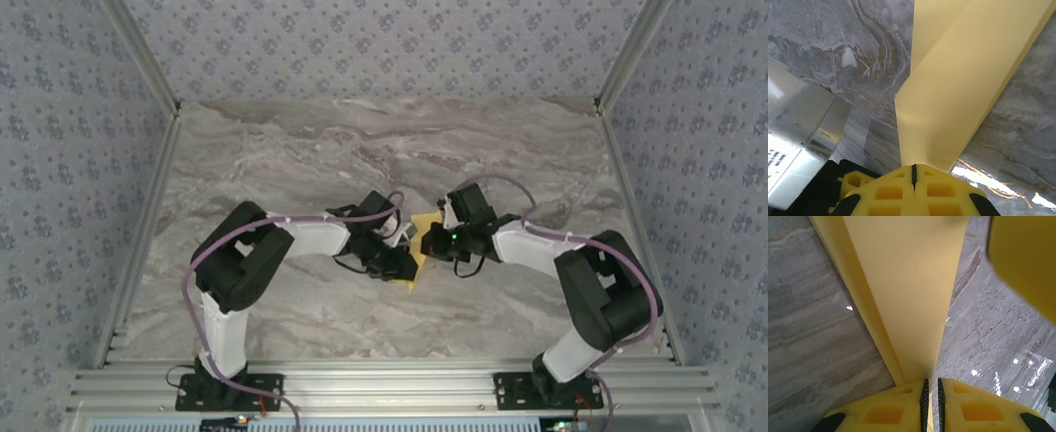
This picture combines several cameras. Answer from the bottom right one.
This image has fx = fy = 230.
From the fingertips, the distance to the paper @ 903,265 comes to 5 centimetres.
